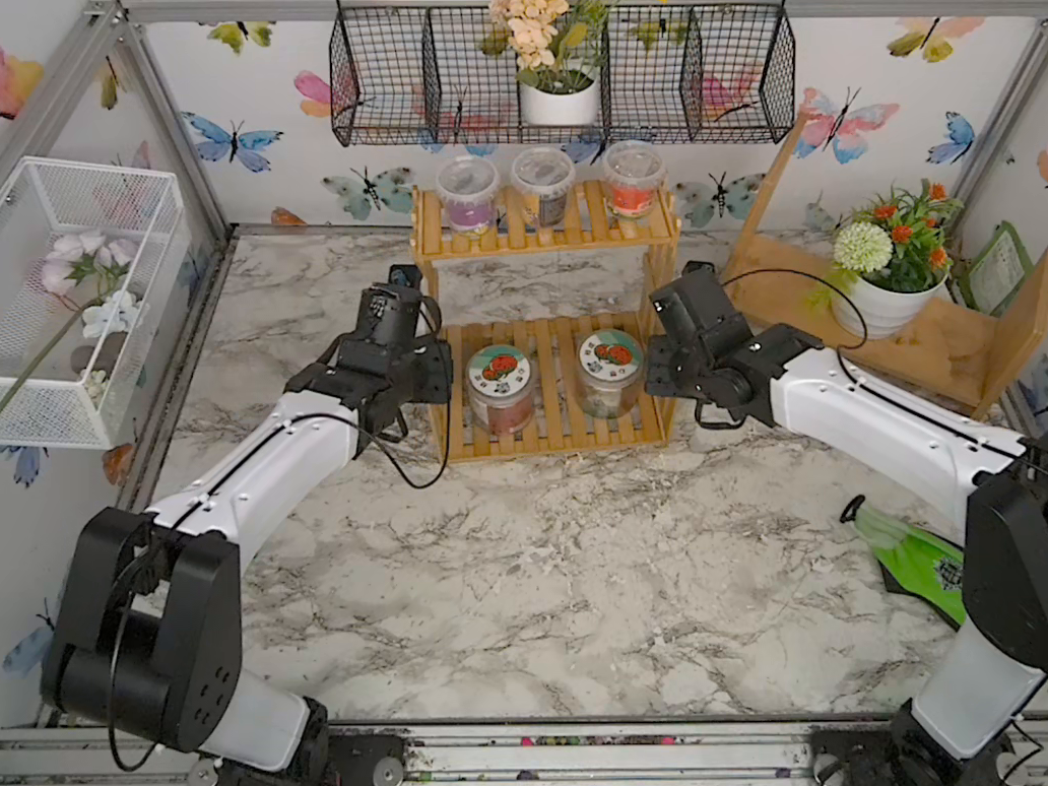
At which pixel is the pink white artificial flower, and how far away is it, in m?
(79, 267), 0.752 m
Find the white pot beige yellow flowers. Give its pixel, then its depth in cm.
(553, 31), 83.8 cm
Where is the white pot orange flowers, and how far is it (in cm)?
(891, 266), 91.4 cm
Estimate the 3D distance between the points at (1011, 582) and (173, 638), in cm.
49.6
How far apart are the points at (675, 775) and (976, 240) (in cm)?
90.8
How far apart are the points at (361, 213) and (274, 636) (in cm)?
65.2
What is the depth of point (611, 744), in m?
0.784
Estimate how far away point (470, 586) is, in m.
0.878
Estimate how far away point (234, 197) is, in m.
1.224
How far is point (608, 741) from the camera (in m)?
0.784
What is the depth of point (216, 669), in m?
0.457
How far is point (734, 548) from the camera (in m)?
0.908
